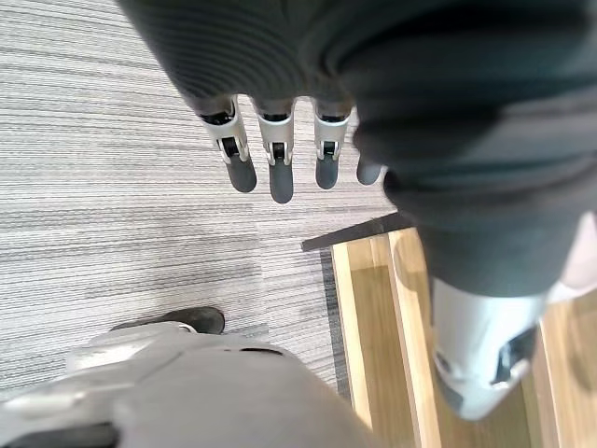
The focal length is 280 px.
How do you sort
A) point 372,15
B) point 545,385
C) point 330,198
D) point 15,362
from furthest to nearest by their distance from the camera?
1. point 330,198
2. point 15,362
3. point 545,385
4. point 372,15

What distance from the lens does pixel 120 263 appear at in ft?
1.536

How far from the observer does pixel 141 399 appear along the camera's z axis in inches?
3.71

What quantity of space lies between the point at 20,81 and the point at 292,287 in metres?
0.570

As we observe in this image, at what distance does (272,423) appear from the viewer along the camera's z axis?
0.269ft

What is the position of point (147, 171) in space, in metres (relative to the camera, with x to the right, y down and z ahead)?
(-0.278, -0.107, 0.496)

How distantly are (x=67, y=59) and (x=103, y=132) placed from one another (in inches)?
5.24

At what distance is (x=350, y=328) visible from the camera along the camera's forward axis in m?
0.506

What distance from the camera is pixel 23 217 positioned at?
0.425 m

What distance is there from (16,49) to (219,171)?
1.192 feet

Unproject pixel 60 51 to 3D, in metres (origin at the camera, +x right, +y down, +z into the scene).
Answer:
(-0.410, -0.301, 0.464)

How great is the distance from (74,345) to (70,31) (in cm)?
52.1

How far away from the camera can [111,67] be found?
49.1 centimetres

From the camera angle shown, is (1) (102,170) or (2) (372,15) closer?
(2) (372,15)

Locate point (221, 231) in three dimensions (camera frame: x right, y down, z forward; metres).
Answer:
(-0.160, 0.000, 0.531)

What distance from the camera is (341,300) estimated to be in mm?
509

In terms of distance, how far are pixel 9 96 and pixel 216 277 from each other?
0.430 meters

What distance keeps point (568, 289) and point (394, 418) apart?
0.432m

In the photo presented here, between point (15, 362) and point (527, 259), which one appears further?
point (15, 362)

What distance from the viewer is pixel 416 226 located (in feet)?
0.203

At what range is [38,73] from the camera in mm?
449

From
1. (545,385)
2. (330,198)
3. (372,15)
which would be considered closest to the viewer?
(372,15)
